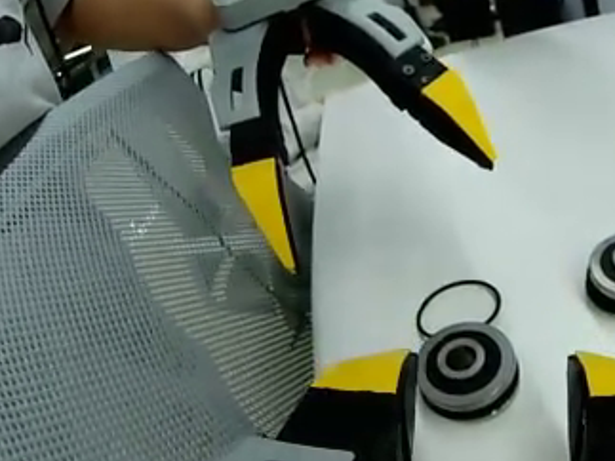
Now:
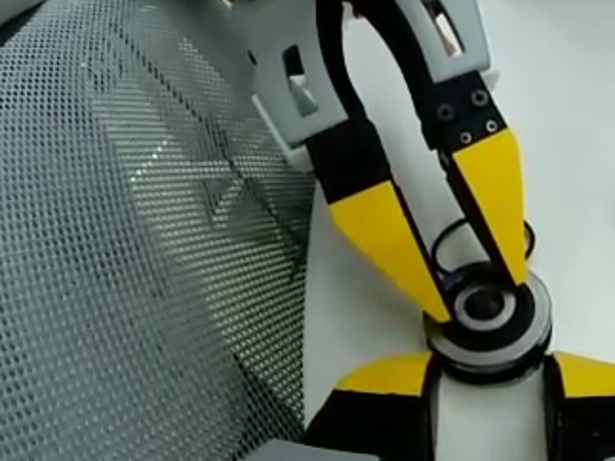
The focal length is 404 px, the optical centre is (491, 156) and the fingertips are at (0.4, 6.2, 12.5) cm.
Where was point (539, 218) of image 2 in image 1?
[503, 280]
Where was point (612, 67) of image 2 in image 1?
[567, 130]
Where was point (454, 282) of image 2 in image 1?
[436, 342]
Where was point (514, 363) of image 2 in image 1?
[486, 404]
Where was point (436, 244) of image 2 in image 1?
[421, 310]
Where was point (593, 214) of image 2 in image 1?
[550, 275]
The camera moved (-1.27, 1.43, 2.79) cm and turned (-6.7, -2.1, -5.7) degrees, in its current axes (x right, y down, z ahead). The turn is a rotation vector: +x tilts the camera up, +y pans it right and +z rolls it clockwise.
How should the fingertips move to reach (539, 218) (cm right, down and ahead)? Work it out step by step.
Same point in image 1: (503, 280)
Lens distortion: small
Corrected for the turn = (503, 280) rotated by (6.7, 2.1, 5.7) degrees = (508, 231)
Shift in x = 508 - 539 = -31 px
Pixels from centre = 508 - 491 = 17 px
Depth = (focal length * move right - pixels from centre * move ahead) / shift = (404 * (-1.27) - 17 * 2.79) / (-31) = (-513.08 - 47.43) / (-31) = -560.51 / (-31) = 18.1 cm
Right of the camera = (x - centre x) * depth / focal length = (539 - 491) * 18.1 / 404 = 2.2 cm
Down from the camera = (y - centre y) * depth / focal length = (218 - 156) * 18.1 / 404 = 2.8 cm
Offset = (right, down, depth) - fingertips = (2.2, 2.8, 18.1) - (0.4, 6.2, 12.5) = (1.8, -3.4, 5.6) cm
Would closing now pinch that exact spot? no
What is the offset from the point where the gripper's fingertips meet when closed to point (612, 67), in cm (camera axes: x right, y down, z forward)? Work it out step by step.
Same point in image 1: (567, 130)
Lens distortion: too large to triangulate
Depth by eye ≈ 29.3 cm
Right of the camera ≈ 9.2 cm
Down from the camera ≈ -6.8 cm
Offset = (right, down, depth) - fingertips = (9.2, -6.8, 29.3) - (0.4, 6.2, 12.5) = (8.8, -13.0, 16.8) cm
Would closing now pinch that exact spot? no
